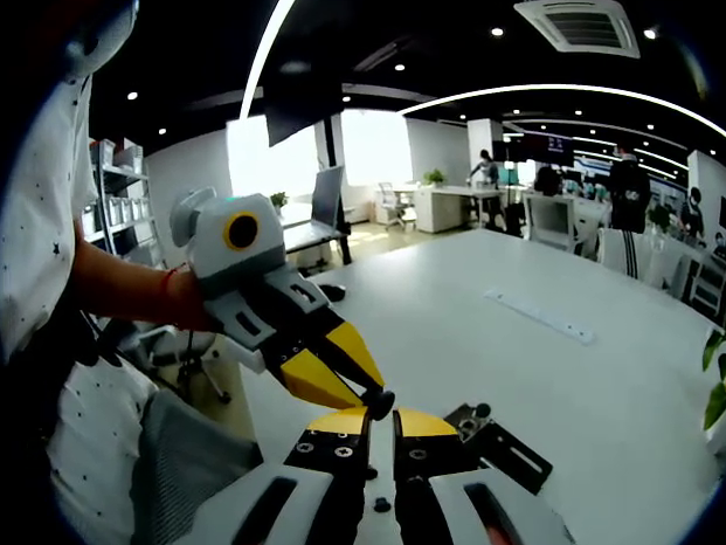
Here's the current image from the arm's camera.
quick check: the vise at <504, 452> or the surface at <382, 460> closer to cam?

The vise at <504, 452>.

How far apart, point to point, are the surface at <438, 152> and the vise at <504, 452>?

650.3 cm.

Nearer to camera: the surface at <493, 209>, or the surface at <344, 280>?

The surface at <344, 280>.

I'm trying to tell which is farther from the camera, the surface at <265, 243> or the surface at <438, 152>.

The surface at <438, 152>.

